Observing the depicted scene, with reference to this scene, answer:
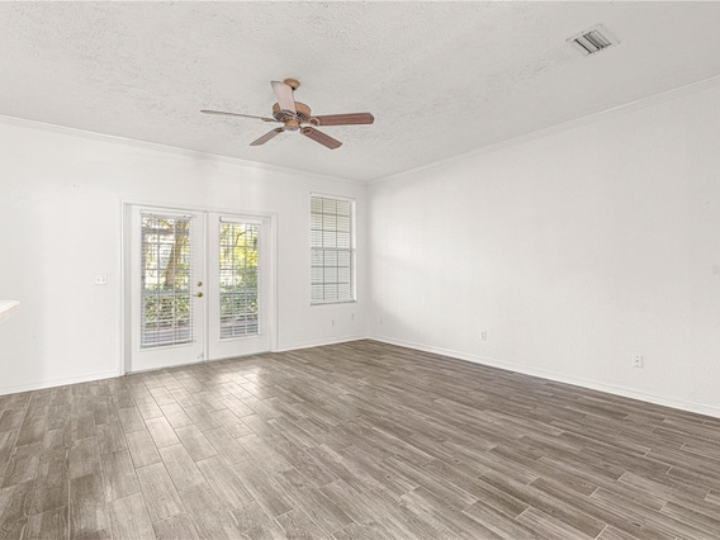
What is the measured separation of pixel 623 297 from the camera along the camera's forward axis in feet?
12.8

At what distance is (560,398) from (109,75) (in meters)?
5.12

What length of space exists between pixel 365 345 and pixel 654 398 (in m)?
3.92

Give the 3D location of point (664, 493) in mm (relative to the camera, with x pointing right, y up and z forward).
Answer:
(1751, -1288, 2167)

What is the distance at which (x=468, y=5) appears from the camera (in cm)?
239

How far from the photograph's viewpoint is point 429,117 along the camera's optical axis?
405 cm

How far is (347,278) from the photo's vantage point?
7016 millimetres

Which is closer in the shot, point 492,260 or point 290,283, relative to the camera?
point 492,260

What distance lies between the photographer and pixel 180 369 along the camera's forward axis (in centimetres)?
485

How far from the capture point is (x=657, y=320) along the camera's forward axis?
12.1 ft

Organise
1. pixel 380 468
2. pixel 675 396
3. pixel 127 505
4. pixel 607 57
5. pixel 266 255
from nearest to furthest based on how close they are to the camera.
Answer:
pixel 127 505 < pixel 380 468 < pixel 607 57 < pixel 675 396 < pixel 266 255

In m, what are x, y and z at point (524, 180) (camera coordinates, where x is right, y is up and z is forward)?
(2.07, 1.13, 4.72)

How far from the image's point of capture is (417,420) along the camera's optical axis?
3.19 metres

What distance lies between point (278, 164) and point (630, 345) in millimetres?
5078

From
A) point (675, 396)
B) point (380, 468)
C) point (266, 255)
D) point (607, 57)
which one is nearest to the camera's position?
point (380, 468)

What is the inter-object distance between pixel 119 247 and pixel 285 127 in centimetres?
289

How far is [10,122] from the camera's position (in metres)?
3.93

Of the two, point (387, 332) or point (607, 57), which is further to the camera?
point (387, 332)

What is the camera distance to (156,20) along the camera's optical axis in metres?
2.45

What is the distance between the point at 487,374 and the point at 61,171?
18.4 ft

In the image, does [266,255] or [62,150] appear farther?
[266,255]

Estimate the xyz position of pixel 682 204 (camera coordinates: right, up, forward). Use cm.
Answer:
(301, 61, 353)

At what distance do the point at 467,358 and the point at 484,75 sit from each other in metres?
3.65
